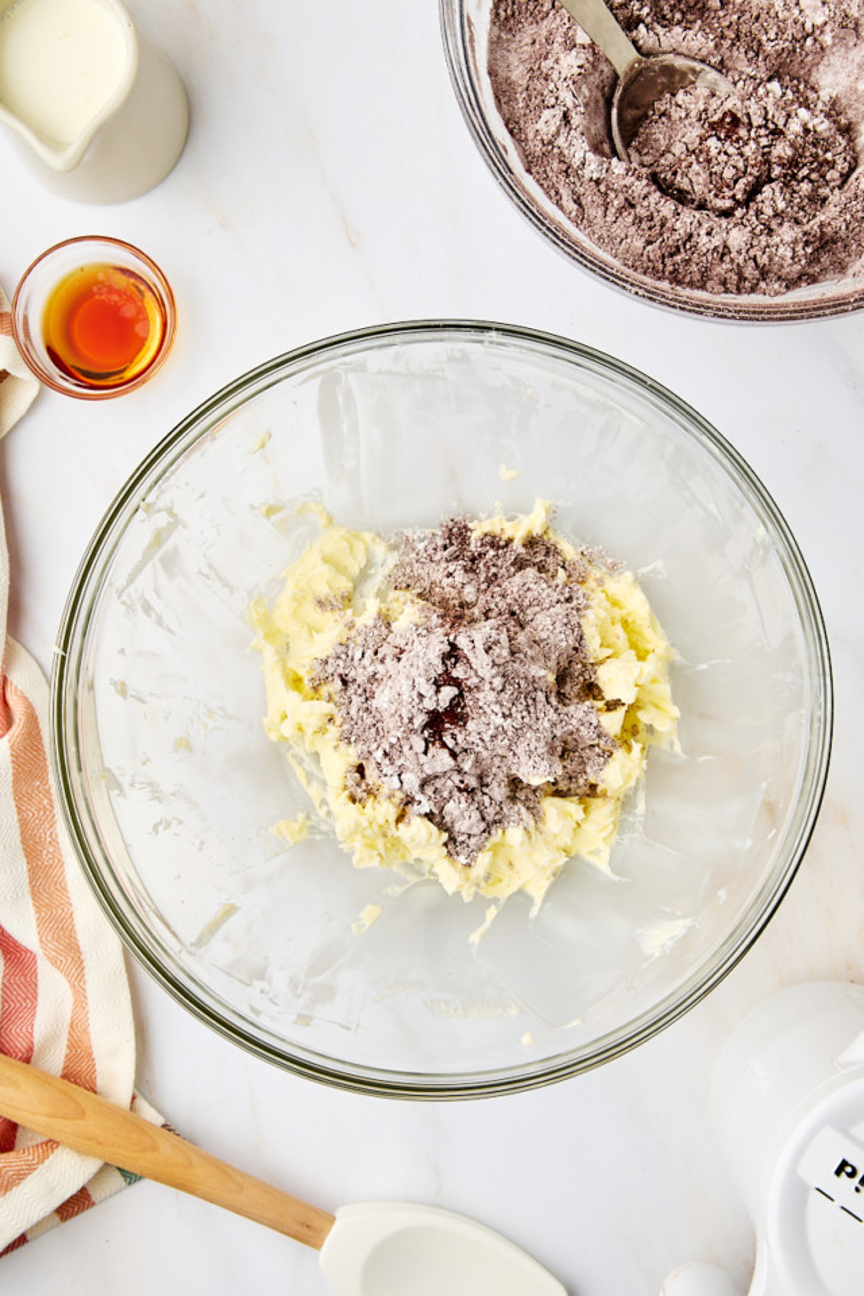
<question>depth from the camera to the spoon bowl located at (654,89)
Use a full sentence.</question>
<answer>The depth of the spoon bowl located at (654,89) is 42.4 cm.</answer>
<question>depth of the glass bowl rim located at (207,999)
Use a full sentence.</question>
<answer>The depth of the glass bowl rim located at (207,999) is 41.8 cm.</answer>
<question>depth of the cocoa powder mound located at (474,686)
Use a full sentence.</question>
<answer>The depth of the cocoa powder mound located at (474,686) is 39.5 cm.</answer>
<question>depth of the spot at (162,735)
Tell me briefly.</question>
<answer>The depth of the spot at (162,735) is 43.1 cm.</answer>
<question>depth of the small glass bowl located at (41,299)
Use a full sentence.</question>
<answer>The depth of the small glass bowl located at (41,299) is 46.9 cm.</answer>
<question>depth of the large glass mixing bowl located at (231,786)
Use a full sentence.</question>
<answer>The depth of the large glass mixing bowl located at (231,786) is 43.8 cm.</answer>
